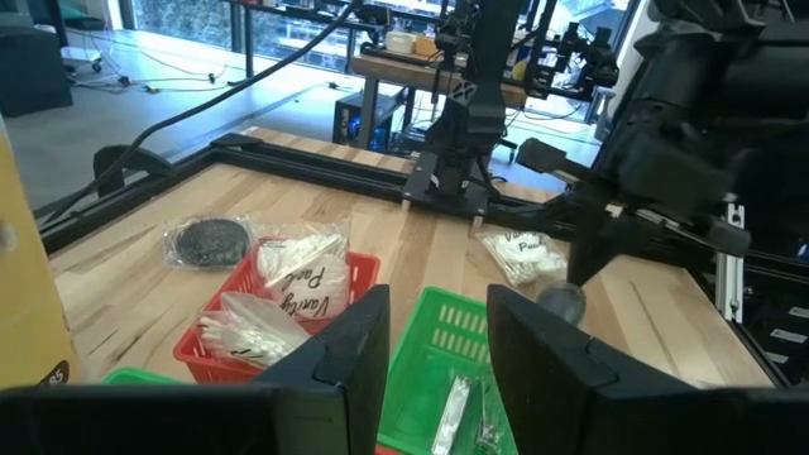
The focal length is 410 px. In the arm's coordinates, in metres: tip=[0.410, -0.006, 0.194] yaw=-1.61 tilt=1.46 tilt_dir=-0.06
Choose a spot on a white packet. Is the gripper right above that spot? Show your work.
White packet: at (525, 254)
Spot straight below the gripper: below the image
Gap right in the image ≈ 0.155 m
Gap up in the image ≈ 0.337 m
Image right, in the arm's axes = (cos(yaw), sin(yaw)) = (cos(-1.61), sin(-1.61)) = (-0.039, -0.999)
Image up, in the arm's axes = (-sin(yaw), cos(yaw)) = (0.999, -0.039)
Move = gap right * image right + gap up * image up = 0.155 * (-0.039, -0.999) + 0.337 * (0.999, -0.039) = (0.331, -0.168) m
Target = tip + move = (0.410, -0.006) + (0.331, -0.168) = (0.741, -0.174) m
Length of the move = sqrt(0.331^2 + (-0.168)^2) = 0.371 m
Lined up (within 0.02 m)? 0.371 >= 0.02, so no
